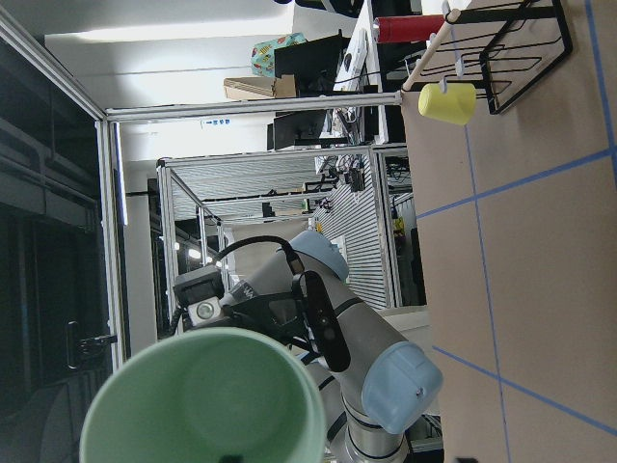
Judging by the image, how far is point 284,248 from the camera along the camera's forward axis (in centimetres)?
43.4

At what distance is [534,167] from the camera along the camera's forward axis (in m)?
0.77

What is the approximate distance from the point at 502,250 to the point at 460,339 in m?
0.35

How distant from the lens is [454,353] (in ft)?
3.96

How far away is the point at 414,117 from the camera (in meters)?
1.32

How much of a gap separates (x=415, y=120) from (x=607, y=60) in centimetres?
73.0

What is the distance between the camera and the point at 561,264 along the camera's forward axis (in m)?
0.73

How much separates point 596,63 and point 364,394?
0.55 m

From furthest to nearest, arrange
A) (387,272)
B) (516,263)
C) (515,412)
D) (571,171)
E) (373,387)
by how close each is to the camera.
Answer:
(387,272) > (515,412) > (516,263) > (571,171) > (373,387)

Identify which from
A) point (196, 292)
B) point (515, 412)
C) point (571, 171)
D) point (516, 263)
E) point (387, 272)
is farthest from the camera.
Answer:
point (387, 272)

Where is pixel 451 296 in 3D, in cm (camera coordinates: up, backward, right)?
(-17.8, -118.5, 38.0)

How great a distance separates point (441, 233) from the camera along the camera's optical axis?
3.982 feet

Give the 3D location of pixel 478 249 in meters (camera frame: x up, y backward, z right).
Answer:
(-0.044, -1.009, 0.385)

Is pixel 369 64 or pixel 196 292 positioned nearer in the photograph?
pixel 196 292

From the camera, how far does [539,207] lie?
773 millimetres

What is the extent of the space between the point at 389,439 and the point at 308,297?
20.1 cm

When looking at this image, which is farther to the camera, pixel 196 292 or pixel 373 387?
pixel 373 387

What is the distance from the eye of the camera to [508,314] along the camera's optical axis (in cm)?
91.3

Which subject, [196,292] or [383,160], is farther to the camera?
[383,160]

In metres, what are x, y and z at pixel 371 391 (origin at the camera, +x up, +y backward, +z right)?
(-0.151, -0.417, 0.059)

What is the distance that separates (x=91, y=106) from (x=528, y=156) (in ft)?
3.78

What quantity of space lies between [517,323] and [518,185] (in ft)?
0.90

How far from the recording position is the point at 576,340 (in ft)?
2.33
